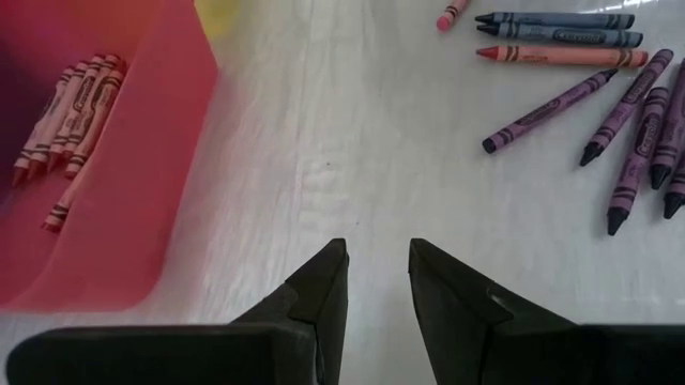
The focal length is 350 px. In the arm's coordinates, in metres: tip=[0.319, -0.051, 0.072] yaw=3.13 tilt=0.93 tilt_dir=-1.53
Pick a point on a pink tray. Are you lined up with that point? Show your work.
Pink tray: at (87, 268)
Where the gripper would land if it went straight down: (377, 310)
Offset right in the picture ~ -0.110 m
Offset up in the picture ~ 0.006 m
Picture right, in the arm's axes = (cos(yaw), sin(yaw)) = (cos(3.13), sin(3.13)) = (-1.000, 0.012)
Picture up, in the arm's axes = (-sin(yaw), cos(yaw)) = (-0.012, -1.000)
Move = offset right * picture right + offset up * picture up = -0.110 * (-1.000, 0.012) + 0.006 * (-0.012, -1.000) = (0.110, -0.007) m
Target = tip + move = (0.319, -0.051) + (0.110, -0.007) = (0.429, -0.058) m
Length of the move = sqrt(0.110**2 + (-0.007)**2) = 0.110 m
Lined up (within 0.02 m)? 0.110 >= 0.02, so no
